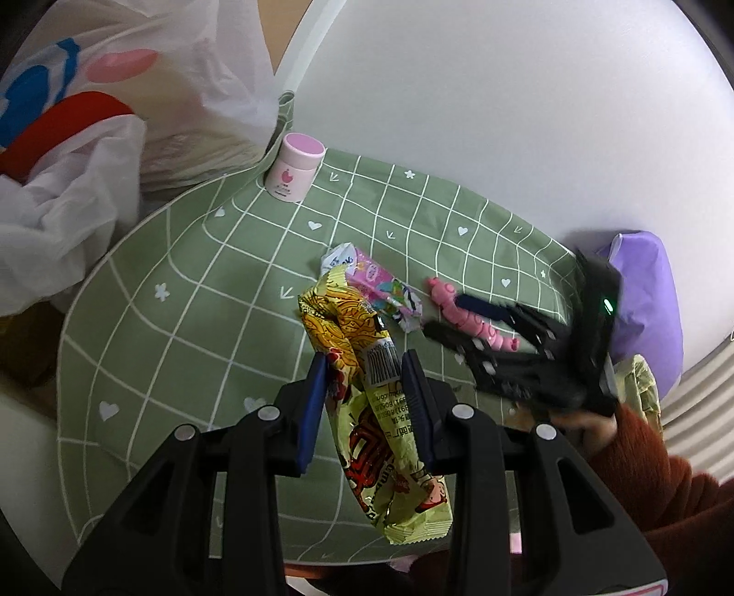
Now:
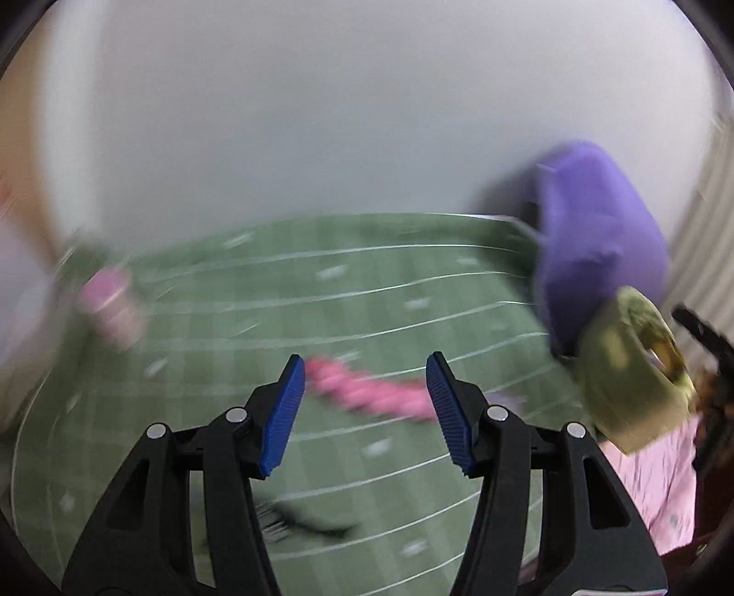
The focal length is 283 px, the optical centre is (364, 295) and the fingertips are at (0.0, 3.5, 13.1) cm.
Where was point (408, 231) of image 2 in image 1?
[521, 233]
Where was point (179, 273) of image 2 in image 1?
[351, 172]
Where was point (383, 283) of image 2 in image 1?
[491, 258]
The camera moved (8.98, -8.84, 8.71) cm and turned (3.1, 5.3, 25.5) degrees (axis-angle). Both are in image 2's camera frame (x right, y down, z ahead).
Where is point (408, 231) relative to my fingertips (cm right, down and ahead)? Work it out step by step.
In image 1: (521, 233)
Lens distortion: too large to triangulate
Depth ~ 33.1 cm
Right of the camera = (x - centre x) * depth / focal length = (408 - 364) * 33.1 / 283 = 5.1 cm
Down from the camera = (y - centre y) * depth / focal length = (231 - 295) * 33.1 / 283 = -7.5 cm
From the fingertips = (right, down, depth) - fingertips = (5.1, -7.5, 33.1) - (0.0, 3.5, 13.1) = (5.1, -11.0, 20.0) cm
Is that point where the fingertips would close? no
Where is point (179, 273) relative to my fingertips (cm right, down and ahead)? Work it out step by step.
In image 1: (351, 172)
Lens distortion: too large to triangulate
Depth ~ 26.6 cm
Right of the camera ~ -20.6 cm
Down from the camera ~ -2.5 cm
From the fingertips = (right, down, depth) - fingertips = (-20.6, -2.5, 26.6) - (0.0, 3.5, 13.1) = (-20.6, -6.0, 13.5) cm
Is that point where the fingertips would close? no
